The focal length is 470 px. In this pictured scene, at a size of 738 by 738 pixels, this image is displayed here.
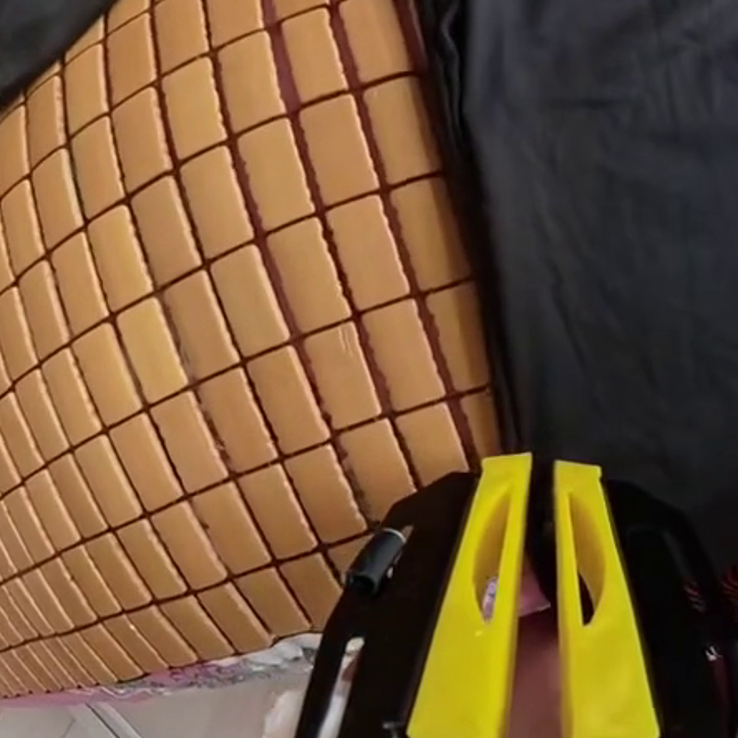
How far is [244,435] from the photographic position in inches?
8.37

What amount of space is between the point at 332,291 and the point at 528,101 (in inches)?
4.17

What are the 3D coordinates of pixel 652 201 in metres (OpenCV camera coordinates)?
(0.104, -0.071, 0.156)

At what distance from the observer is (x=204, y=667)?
0.250 m

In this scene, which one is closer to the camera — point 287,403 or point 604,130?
point 604,130

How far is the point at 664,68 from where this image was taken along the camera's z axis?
147 millimetres

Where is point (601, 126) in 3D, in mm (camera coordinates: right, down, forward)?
(79, -97, 154)

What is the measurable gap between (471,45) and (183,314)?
0.158 metres

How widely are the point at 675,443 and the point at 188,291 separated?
227 millimetres

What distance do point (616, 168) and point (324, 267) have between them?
121 mm

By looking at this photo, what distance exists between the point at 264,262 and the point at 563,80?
13.7 centimetres

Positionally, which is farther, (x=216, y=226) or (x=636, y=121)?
(x=216, y=226)

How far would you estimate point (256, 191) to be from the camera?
0.640 feet

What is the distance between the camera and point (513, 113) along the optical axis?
16.2 centimetres

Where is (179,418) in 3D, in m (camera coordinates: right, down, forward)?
(-0.088, 0.019, 0.216)

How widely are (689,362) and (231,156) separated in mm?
214

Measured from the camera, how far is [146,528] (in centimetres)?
22.6

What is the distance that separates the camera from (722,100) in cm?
14.5

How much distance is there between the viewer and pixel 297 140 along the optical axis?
190 millimetres

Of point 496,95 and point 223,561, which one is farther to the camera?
point 223,561

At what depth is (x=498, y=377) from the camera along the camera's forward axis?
0.183m
